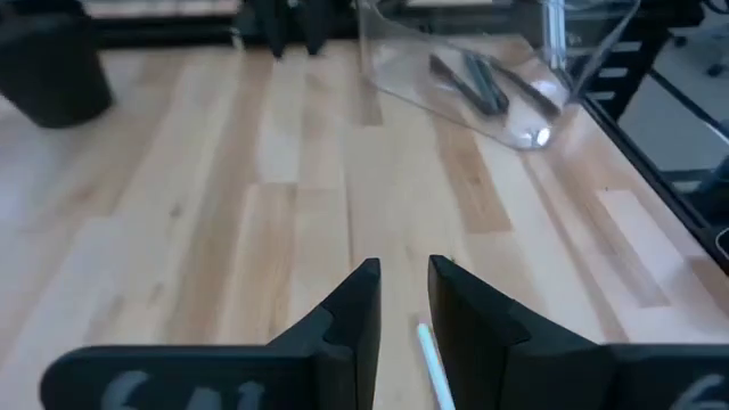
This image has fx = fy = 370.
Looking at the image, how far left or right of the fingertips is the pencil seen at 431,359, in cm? 2.8 cm right or so.
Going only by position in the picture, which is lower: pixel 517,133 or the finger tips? In the picture, the finger tips appear lower than pixel 517,133.
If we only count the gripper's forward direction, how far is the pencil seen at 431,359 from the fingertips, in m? Still 0.084 m.
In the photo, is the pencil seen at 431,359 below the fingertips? Yes.
